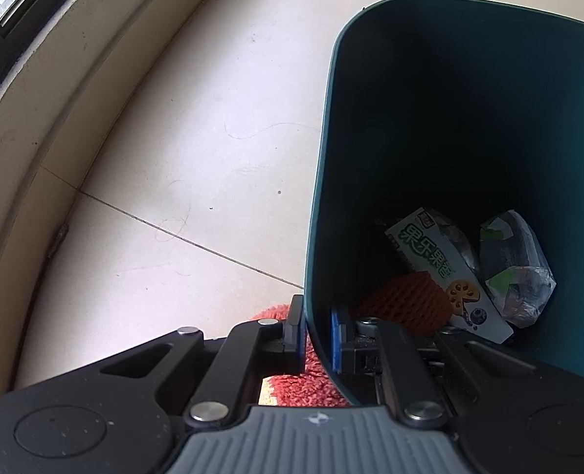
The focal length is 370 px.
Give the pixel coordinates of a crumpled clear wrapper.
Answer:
[514,271]

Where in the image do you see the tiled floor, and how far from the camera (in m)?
[184, 124], 0.453 m

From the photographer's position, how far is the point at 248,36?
0.490 meters

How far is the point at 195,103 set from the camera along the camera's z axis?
46.1 cm

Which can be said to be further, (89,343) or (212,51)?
(212,51)

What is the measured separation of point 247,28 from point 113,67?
215mm

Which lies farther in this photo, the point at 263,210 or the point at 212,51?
the point at 212,51

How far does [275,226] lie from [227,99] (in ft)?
0.636

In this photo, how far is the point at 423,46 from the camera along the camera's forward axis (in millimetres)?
173

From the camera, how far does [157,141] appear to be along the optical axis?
17.82 inches

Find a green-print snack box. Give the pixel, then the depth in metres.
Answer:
(438, 261), 0.279 metres

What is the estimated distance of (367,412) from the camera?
0.063 m

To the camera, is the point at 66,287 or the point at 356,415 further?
the point at 66,287

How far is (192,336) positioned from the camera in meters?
0.094

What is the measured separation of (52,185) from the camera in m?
0.418

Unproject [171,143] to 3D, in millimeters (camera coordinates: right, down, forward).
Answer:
(-157, -119, 446)

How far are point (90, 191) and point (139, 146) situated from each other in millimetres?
93

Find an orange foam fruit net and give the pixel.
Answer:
[401, 303]

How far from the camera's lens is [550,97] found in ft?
0.585

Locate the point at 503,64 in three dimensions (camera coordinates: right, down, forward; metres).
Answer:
(0.124, -0.101, 0.172)

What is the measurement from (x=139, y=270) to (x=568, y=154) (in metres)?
0.432

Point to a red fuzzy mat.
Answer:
(306, 387)
